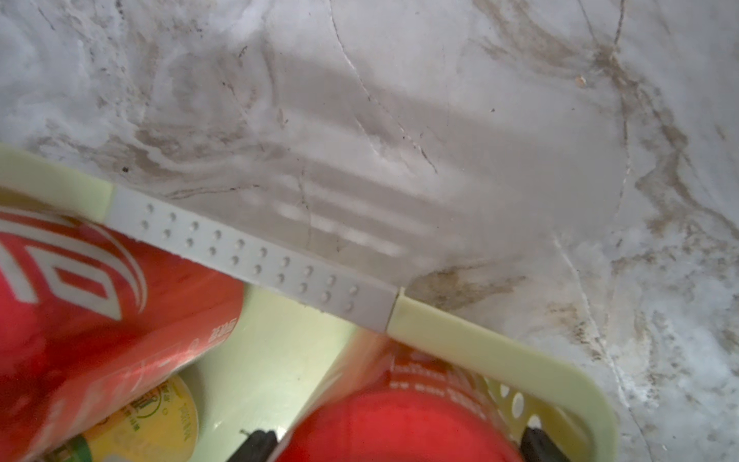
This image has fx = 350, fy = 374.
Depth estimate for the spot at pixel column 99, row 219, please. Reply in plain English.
The spot at pixel column 99, row 219 appears at a camera distance of 0.097 meters.

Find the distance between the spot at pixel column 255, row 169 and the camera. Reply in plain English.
The camera is separated from the spot at pixel column 255, row 169 by 0.179 meters.

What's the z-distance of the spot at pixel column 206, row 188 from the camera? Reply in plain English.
In camera coordinates, the spot at pixel column 206, row 188 has a depth of 0.183 meters.

